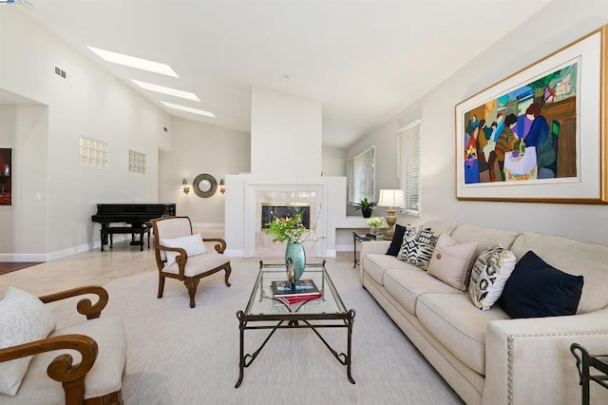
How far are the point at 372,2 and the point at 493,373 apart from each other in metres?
2.88

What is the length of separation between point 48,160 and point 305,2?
4.99 metres

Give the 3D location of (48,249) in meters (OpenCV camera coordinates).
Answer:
(-4.42, 0.82, 4.77)

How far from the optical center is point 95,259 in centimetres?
497

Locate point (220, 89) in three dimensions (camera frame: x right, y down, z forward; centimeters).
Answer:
(-174, -236, 577)

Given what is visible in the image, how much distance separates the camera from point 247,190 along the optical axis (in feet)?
17.3

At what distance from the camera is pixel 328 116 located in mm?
6219

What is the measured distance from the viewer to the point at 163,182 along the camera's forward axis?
9125mm

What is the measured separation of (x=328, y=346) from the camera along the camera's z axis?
1916mm

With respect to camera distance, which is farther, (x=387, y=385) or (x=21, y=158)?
(x=21, y=158)

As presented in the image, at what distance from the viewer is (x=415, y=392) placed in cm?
165

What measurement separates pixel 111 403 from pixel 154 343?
1.11 metres

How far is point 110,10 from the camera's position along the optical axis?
11.9 feet

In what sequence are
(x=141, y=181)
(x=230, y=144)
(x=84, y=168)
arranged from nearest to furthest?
1. (x=84, y=168)
2. (x=141, y=181)
3. (x=230, y=144)

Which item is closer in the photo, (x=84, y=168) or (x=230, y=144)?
(x=84, y=168)

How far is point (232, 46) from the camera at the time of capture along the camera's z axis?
3834 mm

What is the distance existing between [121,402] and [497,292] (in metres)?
2.13

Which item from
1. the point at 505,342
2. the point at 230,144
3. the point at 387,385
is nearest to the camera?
the point at 505,342

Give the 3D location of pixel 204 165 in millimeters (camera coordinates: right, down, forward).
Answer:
(-3335, -1229, 9242)

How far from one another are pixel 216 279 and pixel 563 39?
431 centimetres

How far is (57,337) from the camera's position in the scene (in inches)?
43.1

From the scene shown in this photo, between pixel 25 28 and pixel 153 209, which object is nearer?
pixel 25 28

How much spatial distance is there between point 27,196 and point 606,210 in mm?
7284
